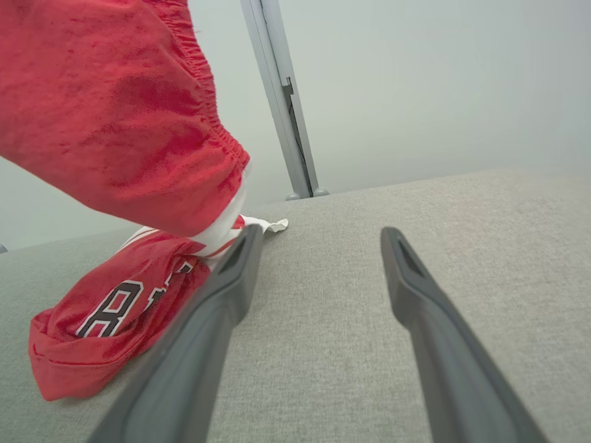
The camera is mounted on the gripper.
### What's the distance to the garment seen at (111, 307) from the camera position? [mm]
224 millimetres

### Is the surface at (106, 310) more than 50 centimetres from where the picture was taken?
no

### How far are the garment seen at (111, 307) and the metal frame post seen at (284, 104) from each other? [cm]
52.6 centimetres

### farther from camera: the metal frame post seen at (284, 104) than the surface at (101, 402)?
yes

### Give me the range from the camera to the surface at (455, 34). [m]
0.511 metres

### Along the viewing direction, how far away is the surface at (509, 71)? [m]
0.524 metres

